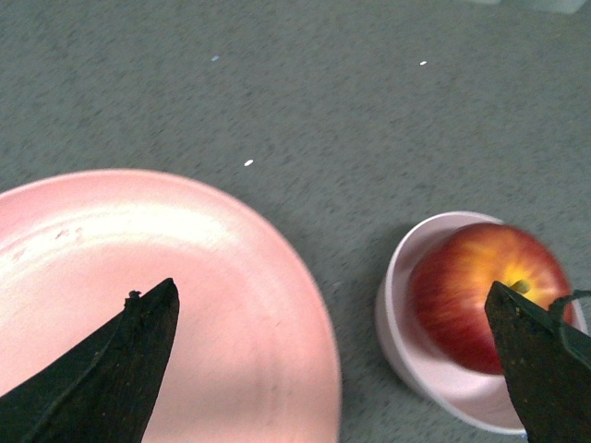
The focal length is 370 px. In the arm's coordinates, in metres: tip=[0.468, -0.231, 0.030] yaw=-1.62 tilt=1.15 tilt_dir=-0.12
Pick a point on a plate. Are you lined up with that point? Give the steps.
Plate: pixel (185, 240)
Going straight down, the gripper lands at: (273, 388)
Error right in the image ≈ -0.059 m
Error up in the image ≈ 0.076 m
Image right, in the arm's axes = (cos(yaw), sin(yaw)) = (cos(-1.62), sin(-1.62)) = (-0.049, -0.999)
Image up, in the arm's axes = (-sin(yaw), cos(yaw)) = (0.999, -0.049)
Move = error right * image right + error up * image up = -0.059 * (-0.049, -0.999) + 0.076 * (0.999, -0.049) = (0.079, 0.055) m
Goal = tip + move = (0.468, -0.231) + (0.079, 0.055) = (0.547, -0.176) m
Distance to move = sqrt(0.079^2 + 0.055^2) = 0.096 m
Lined up (within 0.02 m)? 0.096 >= 0.02, so no
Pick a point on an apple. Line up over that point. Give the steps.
Apple: pixel (462, 286)
Going straight down, the gripper lands at: (273, 388)
Error right in the image ≈ 0.082 m
Error up in the image ≈ 0.037 m
Image right, in the arm's axes = (cos(yaw), sin(yaw)) = (cos(-1.62), sin(-1.62)) = (-0.049, -0.999)
Image up, in the arm's axes = (-sin(yaw), cos(yaw)) = (0.999, -0.049)
Move = error right * image right + error up * image up = 0.082 * (-0.049, -0.999) + 0.037 * (0.999, -0.049) = (0.033, -0.084) m
Goal = tip + move = (0.468, -0.231) + (0.033, -0.084) = (0.501, -0.315) m
Distance to move = sqrt(0.033^2 + (-0.084)^2) = 0.090 m
Lined up before moving (within 0.02 m)? 0.090 >= 0.02, so no
